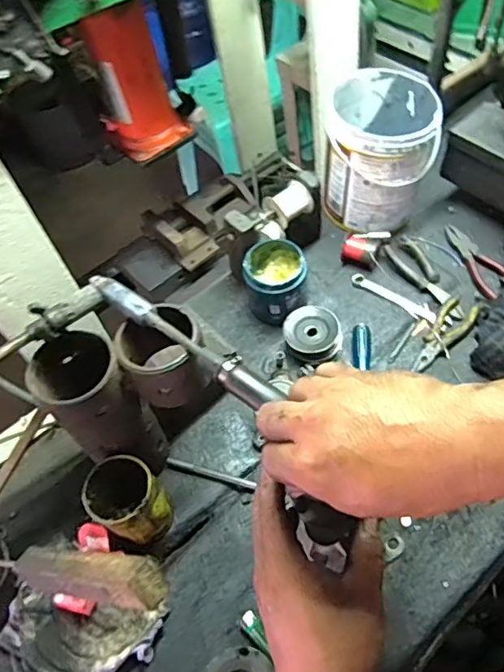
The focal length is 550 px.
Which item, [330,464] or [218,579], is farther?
[218,579]

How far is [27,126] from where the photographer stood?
2280mm

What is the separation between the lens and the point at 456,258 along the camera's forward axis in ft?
2.932

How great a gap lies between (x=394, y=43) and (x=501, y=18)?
711 mm

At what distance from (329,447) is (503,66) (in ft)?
3.295

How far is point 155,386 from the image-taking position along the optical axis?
0.657 meters

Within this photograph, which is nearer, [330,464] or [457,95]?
[330,464]

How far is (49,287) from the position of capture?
34.52 inches

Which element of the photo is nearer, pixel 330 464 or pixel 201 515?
pixel 330 464

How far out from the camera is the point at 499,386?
0.299 m

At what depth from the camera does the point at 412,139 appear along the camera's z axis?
2.559ft

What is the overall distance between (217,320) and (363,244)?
266mm

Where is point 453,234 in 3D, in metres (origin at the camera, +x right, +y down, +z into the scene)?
(0.354, -0.178, 0.926)

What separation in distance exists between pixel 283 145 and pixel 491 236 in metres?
0.924

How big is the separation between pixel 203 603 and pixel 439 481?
1.552 feet

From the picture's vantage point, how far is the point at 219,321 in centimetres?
86.8

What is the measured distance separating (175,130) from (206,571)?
0.702 m

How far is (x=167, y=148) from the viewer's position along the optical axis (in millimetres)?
966

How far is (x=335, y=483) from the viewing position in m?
0.315

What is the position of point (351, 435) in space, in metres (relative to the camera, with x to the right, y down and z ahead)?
(0.058, 0.056, 0.313)

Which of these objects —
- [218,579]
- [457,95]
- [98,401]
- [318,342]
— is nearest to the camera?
[98,401]

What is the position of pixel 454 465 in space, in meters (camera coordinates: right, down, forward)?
(0.111, 0.070, 0.291)

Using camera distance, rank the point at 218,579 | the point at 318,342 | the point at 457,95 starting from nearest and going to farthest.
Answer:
the point at 218,579 < the point at 318,342 < the point at 457,95
